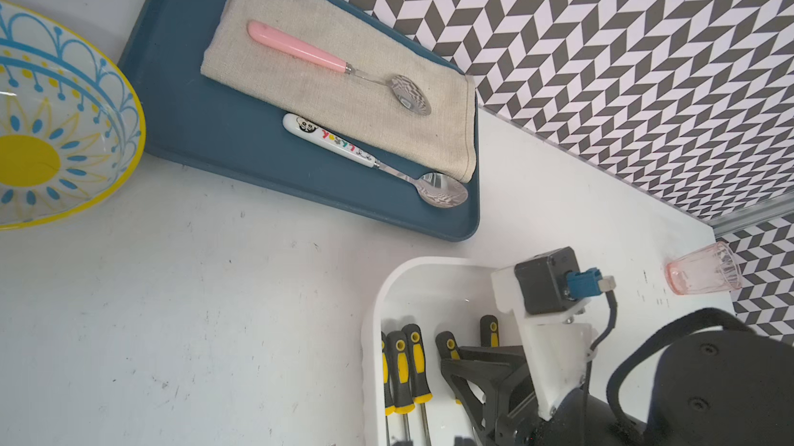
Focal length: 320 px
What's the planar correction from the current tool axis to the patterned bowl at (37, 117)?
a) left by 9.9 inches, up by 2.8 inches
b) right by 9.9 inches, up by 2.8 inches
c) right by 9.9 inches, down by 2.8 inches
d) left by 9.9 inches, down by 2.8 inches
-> a) left by 9.9 inches, up by 2.8 inches
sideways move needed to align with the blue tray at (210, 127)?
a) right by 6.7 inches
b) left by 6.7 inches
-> b) left by 6.7 inches
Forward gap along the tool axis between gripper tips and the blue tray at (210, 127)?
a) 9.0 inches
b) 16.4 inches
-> a) 9.0 inches
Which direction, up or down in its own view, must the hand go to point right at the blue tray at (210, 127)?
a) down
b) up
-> b) up
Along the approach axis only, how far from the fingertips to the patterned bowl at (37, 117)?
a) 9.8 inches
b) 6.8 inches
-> b) 6.8 inches
